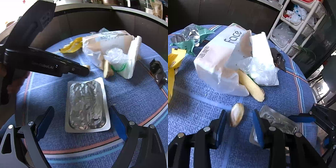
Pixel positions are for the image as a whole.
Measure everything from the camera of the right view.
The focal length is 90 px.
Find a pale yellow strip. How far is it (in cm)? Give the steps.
Location: (252, 87)
Edge pixels: (238, 73), (264, 99)
Span in the image = √((264 - 238)² + (99 - 73)²) = 37 px
Real span ≈ 6.2 cm
Distance from the camera = focal length × real span / span in the image = 90 × 6.2 / 37 = 15.1 cm
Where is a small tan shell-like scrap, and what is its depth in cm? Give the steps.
Location: (237, 114)
Edge pixels: (231, 126), (241, 103)
Span in the image = √((241 - 231)² + (126 - 103)²) = 25 px
Real span ≈ 3.6 cm
Distance from the camera = focal length × real span / span in the image = 90 × 3.6 / 25 = 13.0 cm
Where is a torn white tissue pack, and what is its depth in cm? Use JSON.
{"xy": [218, 58], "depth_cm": 9.8}
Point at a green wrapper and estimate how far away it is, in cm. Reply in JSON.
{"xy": [192, 39], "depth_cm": 15.1}
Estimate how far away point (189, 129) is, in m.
0.10
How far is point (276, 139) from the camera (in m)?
0.06
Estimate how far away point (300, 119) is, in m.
0.14
